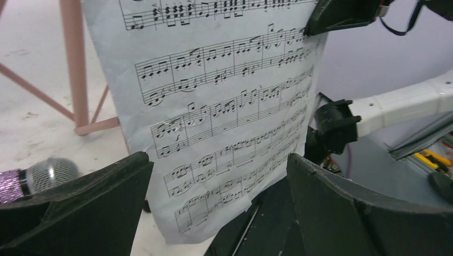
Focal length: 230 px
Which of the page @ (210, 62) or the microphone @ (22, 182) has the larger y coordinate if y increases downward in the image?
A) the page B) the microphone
B
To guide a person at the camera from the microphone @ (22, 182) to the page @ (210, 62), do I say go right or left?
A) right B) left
A
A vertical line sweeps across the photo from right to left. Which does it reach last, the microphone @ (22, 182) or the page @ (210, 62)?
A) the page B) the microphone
B
